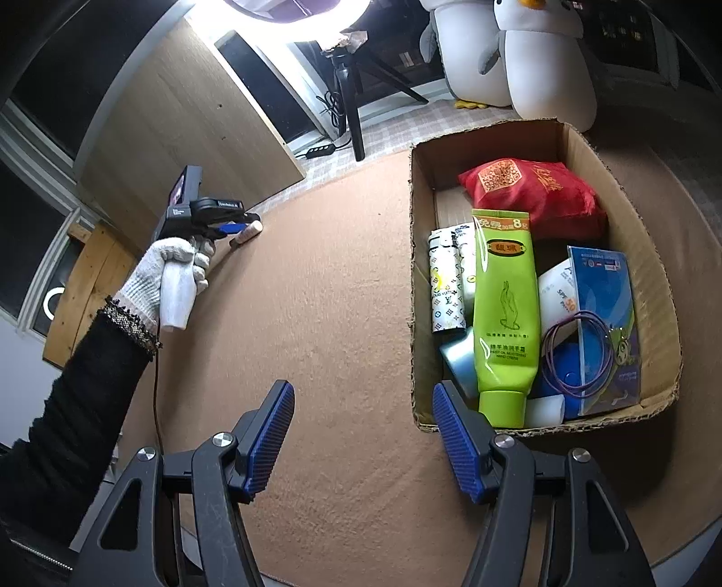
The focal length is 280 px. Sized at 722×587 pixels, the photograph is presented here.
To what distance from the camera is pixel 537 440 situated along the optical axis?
153mm

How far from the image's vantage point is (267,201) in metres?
0.492

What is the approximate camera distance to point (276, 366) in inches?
11.63

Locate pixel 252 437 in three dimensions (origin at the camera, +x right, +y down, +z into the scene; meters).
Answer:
(-0.035, 0.039, 0.077)

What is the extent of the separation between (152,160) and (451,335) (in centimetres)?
65.2

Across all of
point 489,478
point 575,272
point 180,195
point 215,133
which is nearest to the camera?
point 489,478

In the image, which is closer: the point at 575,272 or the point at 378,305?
the point at 575,272

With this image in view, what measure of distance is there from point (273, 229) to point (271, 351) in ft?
0.713

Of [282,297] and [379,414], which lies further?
[282,297]

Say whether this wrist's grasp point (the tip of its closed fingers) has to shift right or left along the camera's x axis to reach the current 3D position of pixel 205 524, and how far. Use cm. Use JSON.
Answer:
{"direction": "left", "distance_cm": 3.7}

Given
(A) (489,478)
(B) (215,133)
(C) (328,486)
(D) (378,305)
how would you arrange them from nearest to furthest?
(A) (489,478), (C) (328,486), (D) (378,305), (B) (215,133)

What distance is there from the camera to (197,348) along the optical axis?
396 millimetres

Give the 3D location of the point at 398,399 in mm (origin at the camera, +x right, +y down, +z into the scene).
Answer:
(29, 70, 218)

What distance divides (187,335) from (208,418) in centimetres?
18.7

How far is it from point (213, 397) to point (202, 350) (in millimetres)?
95

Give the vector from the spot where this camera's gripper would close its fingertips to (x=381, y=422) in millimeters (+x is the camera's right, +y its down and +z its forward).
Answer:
(15, 53, 87)

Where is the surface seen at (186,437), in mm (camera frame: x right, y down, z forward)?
(-264, 186, 326)

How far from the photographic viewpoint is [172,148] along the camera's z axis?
38.7cm

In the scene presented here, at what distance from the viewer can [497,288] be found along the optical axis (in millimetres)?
163

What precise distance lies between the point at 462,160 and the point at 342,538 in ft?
1.254

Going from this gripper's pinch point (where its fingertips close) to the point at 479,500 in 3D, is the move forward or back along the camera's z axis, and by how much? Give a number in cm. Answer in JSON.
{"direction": "back", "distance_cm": 6.9}

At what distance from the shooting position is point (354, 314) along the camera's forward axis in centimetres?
27.4

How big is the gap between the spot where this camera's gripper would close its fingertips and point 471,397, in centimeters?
8.1

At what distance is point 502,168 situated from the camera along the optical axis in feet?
0.635

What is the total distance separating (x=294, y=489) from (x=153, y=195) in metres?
0.669

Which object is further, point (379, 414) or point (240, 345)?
point (240, 345)

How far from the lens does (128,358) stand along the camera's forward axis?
0.839ft
